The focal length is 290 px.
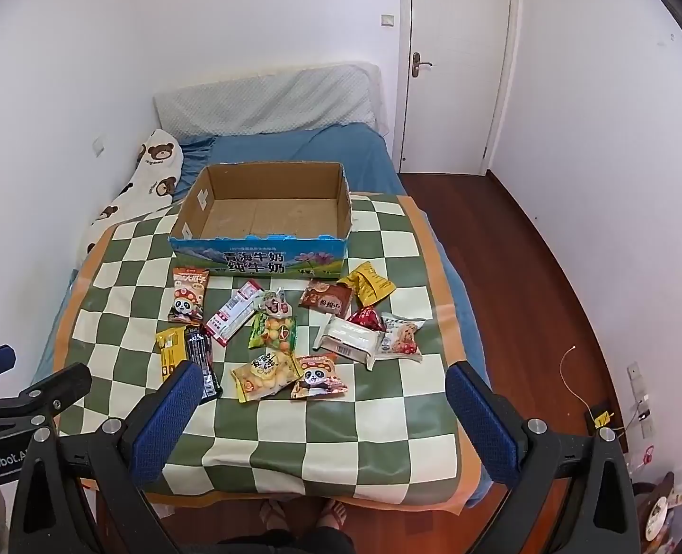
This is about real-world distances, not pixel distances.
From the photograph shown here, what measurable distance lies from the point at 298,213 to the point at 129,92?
1517 mm

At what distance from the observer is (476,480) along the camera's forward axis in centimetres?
34.3

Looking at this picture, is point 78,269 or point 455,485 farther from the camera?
point 78,269

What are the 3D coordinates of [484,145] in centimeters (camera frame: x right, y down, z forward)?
(126.4, -112.9, 213.3)

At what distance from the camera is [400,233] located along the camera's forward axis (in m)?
0.657

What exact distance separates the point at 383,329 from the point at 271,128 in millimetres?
1686

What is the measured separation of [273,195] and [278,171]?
7.4cm

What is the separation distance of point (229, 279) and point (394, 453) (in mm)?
439

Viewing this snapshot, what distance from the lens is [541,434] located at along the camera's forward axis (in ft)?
0.217

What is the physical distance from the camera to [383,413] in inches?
16.56

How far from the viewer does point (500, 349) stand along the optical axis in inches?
50.74

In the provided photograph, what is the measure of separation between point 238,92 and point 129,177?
2.801 ft

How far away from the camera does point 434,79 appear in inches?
65.36

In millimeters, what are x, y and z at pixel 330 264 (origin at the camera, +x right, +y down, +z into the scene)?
(-19, -23, 535)

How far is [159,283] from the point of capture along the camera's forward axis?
1.752 feet

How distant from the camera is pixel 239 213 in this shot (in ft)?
2.147

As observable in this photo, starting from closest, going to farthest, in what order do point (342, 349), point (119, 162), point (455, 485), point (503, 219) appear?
point (455, 485)
point (342, 349)
point (119, 162)
point (503, 219)

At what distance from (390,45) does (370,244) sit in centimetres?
168.9

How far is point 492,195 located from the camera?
7.087 ft

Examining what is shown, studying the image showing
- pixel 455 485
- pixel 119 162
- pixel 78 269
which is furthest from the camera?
pixel 119 162

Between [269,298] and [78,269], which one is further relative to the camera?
[78,269]

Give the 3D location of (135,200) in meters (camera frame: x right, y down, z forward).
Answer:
(-0.980, -0.374, 1.116)

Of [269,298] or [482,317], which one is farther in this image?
[482,317]
